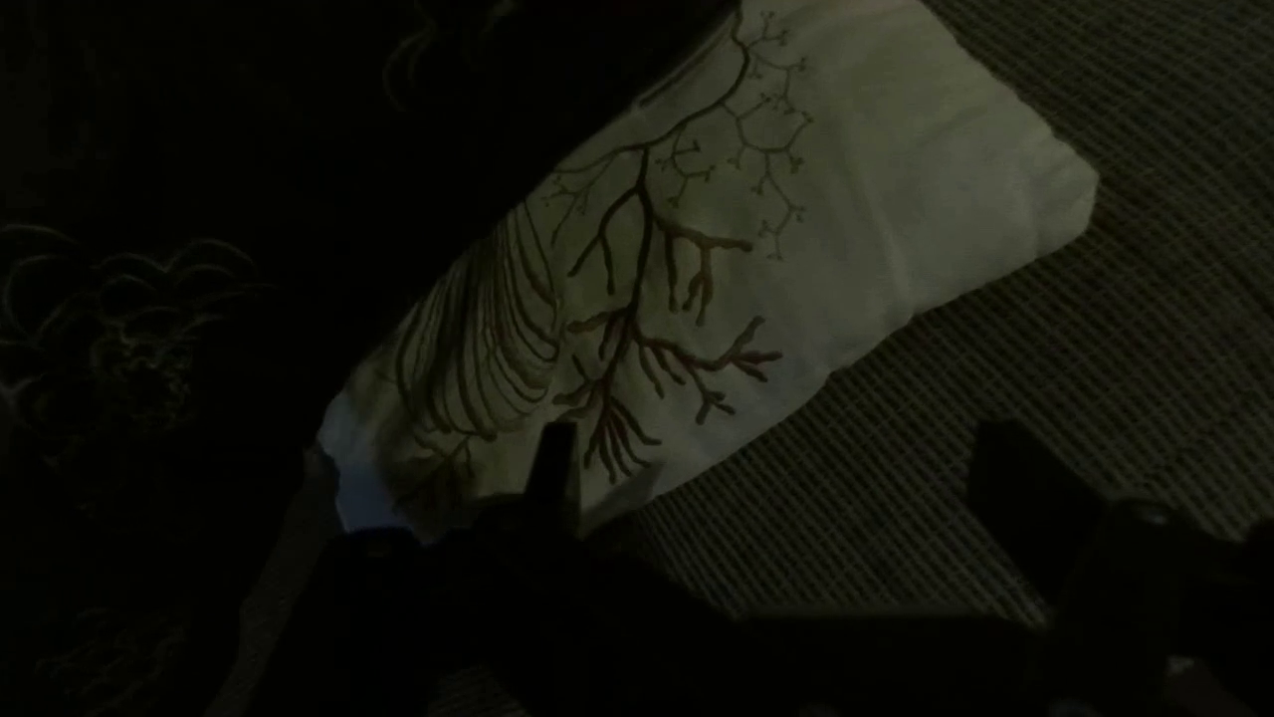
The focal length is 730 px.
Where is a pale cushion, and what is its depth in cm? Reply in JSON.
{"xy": [845, 199], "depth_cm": 26.8}
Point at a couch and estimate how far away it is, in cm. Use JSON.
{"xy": [1094, 329], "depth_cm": 28.1}
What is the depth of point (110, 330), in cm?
16.3
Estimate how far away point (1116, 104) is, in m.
0.30
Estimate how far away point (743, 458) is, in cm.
32.4
